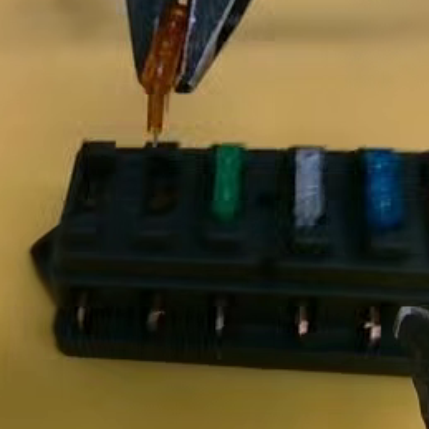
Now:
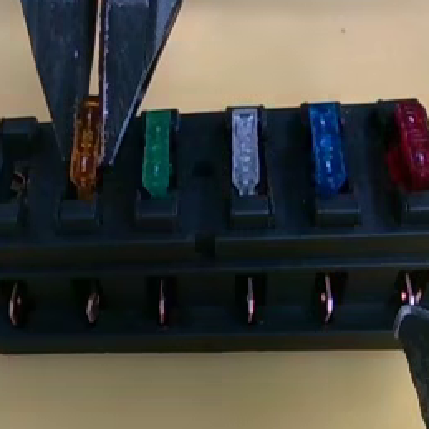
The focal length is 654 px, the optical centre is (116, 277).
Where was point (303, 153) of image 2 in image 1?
[359, 192]
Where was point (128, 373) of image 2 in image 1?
[181, 381]
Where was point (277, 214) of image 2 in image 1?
[333, 244]
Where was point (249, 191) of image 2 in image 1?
[309, 222]
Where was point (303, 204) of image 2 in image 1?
[357, 237]
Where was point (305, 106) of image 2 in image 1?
[362, 151]
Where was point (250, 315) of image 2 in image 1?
[300, 336]
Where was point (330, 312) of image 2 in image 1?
[375, 339]
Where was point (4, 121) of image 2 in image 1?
[86, 143]
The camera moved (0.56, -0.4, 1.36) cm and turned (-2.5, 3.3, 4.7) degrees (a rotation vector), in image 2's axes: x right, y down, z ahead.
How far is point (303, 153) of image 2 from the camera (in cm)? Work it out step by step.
Same point in image 1: (359, 192)
Lens distortion: small
Corrected for the turn = (359, 192) rotated by (2.5, -3.3, -4.7) degrees = (310, 147)
Disparity in x = 310 - 303 = 7 px, too small to triangulate
Depth ≈ 12.9 cm
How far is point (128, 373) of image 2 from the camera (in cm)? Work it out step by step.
Same point in image 1: (181, 381)
Lens distortion: small
Corrected for the turn = (181, 381) rotated by (2.5, -3.3, -4.7) degrees = (150, 347)
Disparity in y = 347 - 373 = -26 px
Pixels from centre = 347 - 277 = 70 px
Depth = (focal length × move down - pixels from centre × move ahead) / disparity = (654 × (-0.4) - 70 × 1.36) / (-26) = (-261.6 - 95.2) / (-26) = -356.8 / (-26) = 13.7 cm
